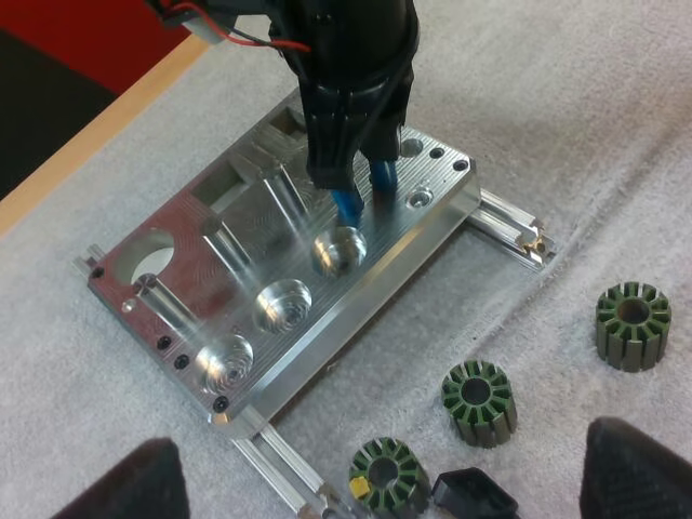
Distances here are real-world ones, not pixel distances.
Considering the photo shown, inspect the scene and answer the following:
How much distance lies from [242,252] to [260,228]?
27mm

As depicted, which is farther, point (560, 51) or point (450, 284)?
point (560, 51)

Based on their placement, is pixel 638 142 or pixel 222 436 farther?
pixel 638 142

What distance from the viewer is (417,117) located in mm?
541

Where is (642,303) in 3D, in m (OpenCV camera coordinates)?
(0.156, 0.017, 0.366)

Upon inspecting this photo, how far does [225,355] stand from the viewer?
0.40 meters

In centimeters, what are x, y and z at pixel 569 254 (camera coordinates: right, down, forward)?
(13.7, -1.1, 43.2)

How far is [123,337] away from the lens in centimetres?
50.0

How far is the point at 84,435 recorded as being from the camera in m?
0.46

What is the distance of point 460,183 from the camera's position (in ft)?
1.39

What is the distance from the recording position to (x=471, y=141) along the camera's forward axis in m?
0.51

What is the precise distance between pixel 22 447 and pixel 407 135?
350 mm

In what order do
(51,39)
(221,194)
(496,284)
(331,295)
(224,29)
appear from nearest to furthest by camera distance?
1. (224,29)
2. (331,295)
3. (496,284)
4. (221,194)
5. (51,39)

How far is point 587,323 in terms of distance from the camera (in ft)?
1.33

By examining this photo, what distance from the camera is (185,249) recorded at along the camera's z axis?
45.8cm

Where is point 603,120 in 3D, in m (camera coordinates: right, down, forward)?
(0.179, -0.111, 0.486)

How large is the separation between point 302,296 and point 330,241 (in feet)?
0.14

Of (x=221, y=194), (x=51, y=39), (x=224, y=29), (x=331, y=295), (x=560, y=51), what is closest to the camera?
(x=224, y=29)

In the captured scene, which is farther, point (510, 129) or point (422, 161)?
point (510, 129)

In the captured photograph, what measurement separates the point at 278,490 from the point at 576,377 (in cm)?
18.6

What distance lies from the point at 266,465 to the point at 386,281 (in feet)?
0.44

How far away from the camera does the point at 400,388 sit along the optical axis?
415mm

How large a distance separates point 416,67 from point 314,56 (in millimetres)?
290
